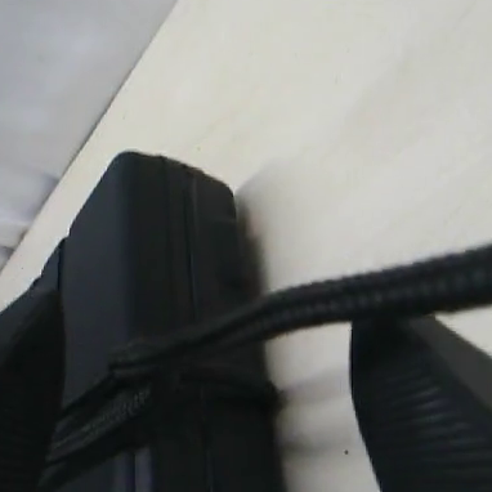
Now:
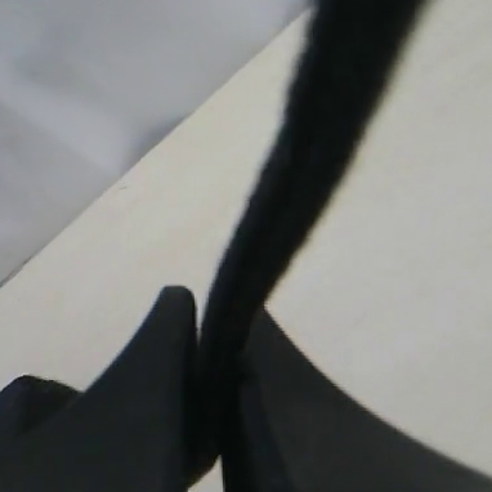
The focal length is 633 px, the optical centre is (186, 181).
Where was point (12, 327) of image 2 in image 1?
[121, 146]
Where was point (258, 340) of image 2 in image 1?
on the gripper
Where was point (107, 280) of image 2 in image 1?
[205, 70]
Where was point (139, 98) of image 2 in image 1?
out of view
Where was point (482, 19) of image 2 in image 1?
out of view
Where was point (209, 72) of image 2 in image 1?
out of view
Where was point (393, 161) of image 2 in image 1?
out of view
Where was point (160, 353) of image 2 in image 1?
on the gripper
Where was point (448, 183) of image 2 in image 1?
out of view
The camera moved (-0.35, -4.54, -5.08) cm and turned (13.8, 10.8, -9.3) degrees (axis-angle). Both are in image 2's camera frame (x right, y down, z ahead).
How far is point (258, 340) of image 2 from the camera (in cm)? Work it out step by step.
Same point in image 1: it moves with the camera, so can't triangulate
Depth ~ 9.2 cm
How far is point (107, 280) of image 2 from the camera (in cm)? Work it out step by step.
Same point in image 1: (205, 70)
Lens distortion: small
With the camera's turn undone = (205, 70) rotated by (-13.8, -10.8, 9.3) degrees = (91, 218)
Disparity in y = 218 - 280 = -62 px
Pixels from centre = 218 - 181 = 37 px
Depth = (focal length * move down - pixels from centre * move ahead) / disparity = (633 * (-4.54) - 37 * (-5.08)) / (-62) = (-2873.82 - (-187.96)) / (-62) = -2685.86 / (-62) = 43.3 cm
